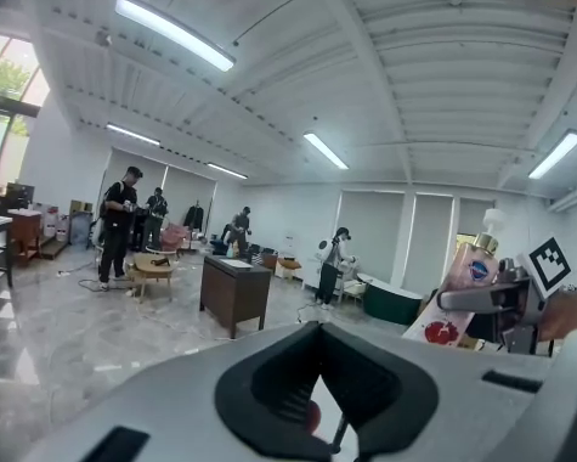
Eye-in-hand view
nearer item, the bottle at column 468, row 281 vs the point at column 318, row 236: the bottle at column 468, row 281
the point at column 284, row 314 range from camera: 2.74 meters
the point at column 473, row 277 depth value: 0.16 meters
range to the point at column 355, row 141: 2.84 meters
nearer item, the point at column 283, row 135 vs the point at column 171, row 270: the point at column 171, row 270
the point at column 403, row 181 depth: 3.44 meters
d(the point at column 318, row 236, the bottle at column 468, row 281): 4.72 meters
